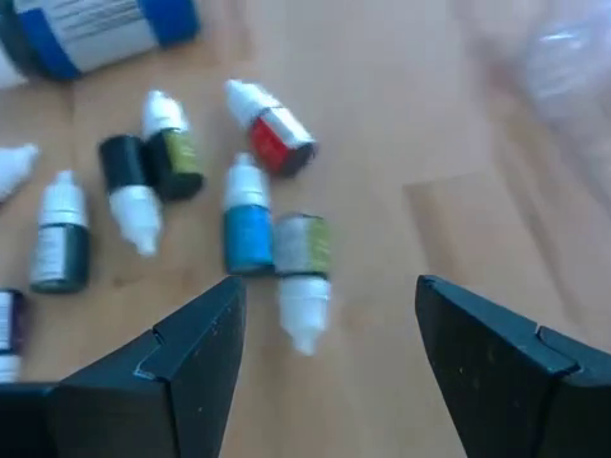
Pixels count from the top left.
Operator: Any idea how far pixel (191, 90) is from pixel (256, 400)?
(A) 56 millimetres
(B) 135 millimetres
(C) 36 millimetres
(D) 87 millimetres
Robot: B
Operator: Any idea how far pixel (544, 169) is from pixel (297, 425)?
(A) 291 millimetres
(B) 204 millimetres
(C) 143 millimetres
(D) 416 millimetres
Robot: C
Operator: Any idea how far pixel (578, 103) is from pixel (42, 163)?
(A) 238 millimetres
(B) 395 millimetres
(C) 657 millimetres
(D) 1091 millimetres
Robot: A
